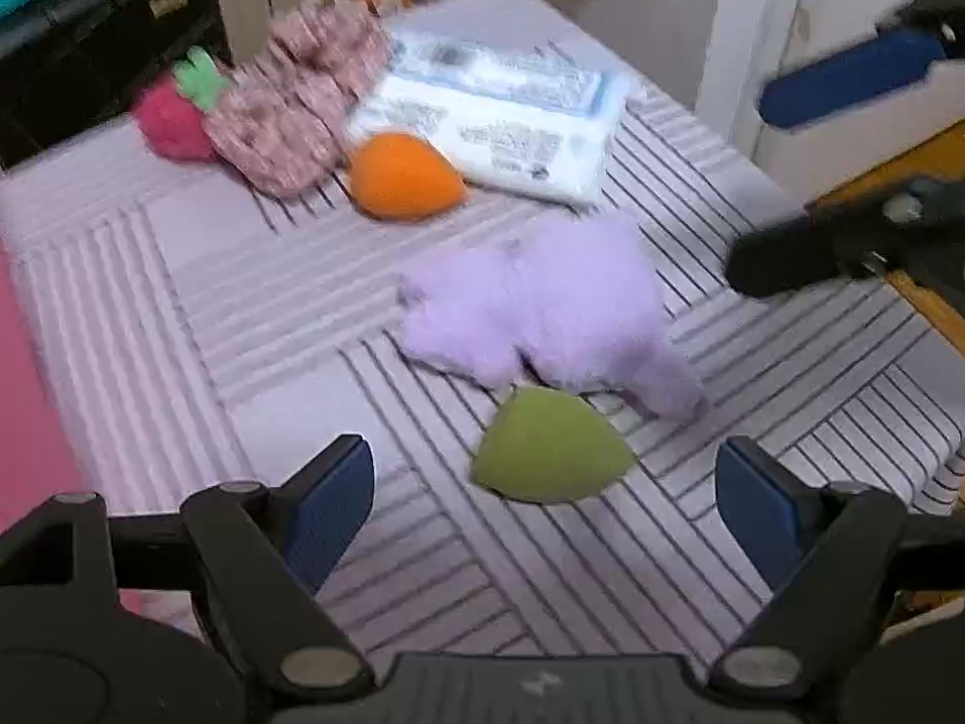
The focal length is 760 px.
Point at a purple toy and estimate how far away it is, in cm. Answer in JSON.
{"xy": [563, 299], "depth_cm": 27.6}
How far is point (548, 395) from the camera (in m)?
0.255
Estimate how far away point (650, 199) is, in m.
0.367
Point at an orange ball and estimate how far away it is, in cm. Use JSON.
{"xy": [400, 176], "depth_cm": 33.0}
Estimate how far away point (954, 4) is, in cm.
17.8
